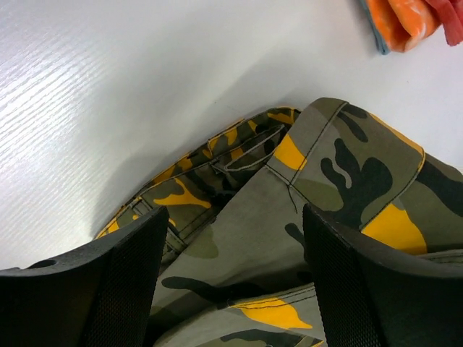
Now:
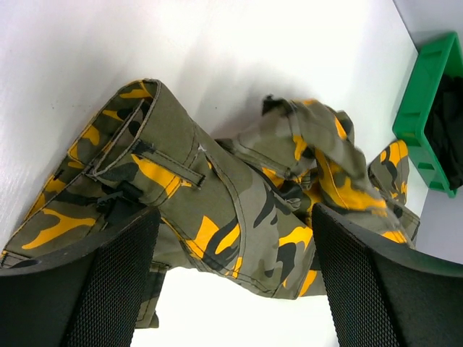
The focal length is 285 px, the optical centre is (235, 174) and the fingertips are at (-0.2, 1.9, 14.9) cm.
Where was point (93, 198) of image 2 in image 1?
[211, 187]
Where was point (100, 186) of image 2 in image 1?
[221, 180]
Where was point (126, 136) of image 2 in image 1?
[260, 149]
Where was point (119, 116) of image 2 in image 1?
[255, 129]
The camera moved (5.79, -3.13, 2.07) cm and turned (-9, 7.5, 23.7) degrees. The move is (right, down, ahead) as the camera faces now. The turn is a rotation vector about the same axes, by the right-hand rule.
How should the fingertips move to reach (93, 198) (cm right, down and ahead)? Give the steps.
Match in image 1: (211, 187)
Lens distortion: small
With the camera's turn undone = (211, 187) rotated by (9, -7.5, -23.7) degrees = (172, 160)
Disparity in x = 172 - 93 = 79 px
Pixels from centre = 172 - 235 = -63 px
Depth = (focal length * move right - pixels from centre * move ahead) / disparity = (285 * 5.79 - (-63) * 2.07) / 79 = (1650.15 - (-130.41)) / 79 = 1780.56 / 79 = 22.5 cm
Right of the camera = (x - centre x) * depth / focal length = (93 - 235) * 22.5 / 285 = -11.2 cm
Down from the camera = (y - centre y) * depth / focal length = (198 - 174) * 22.5 / 285 = 1.9 cm
From the fingertips = (right, down, depth) - fingertips = (-11.2, 1.9, 22.5) - (-0.2, 1.9, 14.9) = (-11.0, 0.0, 7.6) cm
Between the fingers? no
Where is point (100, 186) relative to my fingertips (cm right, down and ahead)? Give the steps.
Match in image 1: (221, 180)
Lens distortion: small
With the camera's turn undone = (221, 180) rotated by (9, -7.5, -23.7) degrees = (178, 149)
Disparity in x = 178 - 100 = 78 px
Pixels from centre = 178 - 235 = -57 px
Depth = (focal length * move right - pixels from centre * move ahead) / disparity = (285 * 5.79 - (-57) * 2.07) / 78 = (1650.15 - (-117.99)) / 78 = 1768.14 / 78 = 22.7 cm
Right of the camera = (x - centre x) * depth / focal length = (100 - 235) * 22.7 / 285 = -10.8 cm
Down from the camera = (y - centre y) * depth / focal length = (186 - 174) * 22.7 / 285 = 1.0 cm
From the fingertips = (right, down, depth) - fingertips = (-10.8, 1.0, 22.7) - (-0.2, 1.9, 14.9) = (-10.6, -0.9, 7.8) cm
Between the fingers? no
